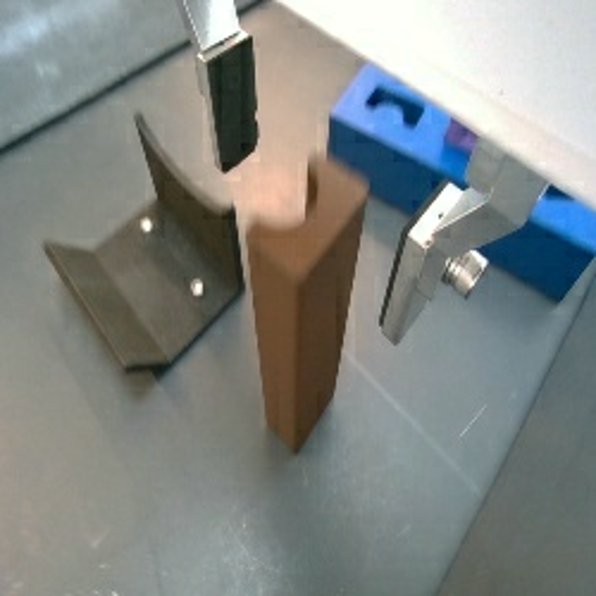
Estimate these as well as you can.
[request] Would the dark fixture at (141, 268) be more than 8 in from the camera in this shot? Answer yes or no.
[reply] Yes.
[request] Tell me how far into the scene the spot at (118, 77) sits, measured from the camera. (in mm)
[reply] About 443 mm.
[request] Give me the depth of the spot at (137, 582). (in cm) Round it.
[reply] About 22 cm.
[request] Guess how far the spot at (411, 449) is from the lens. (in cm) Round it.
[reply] About 26 cm.
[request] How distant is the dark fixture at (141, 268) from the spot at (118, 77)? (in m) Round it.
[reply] About 0.24 m.
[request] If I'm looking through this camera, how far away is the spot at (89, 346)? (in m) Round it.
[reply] About 0.29 m.
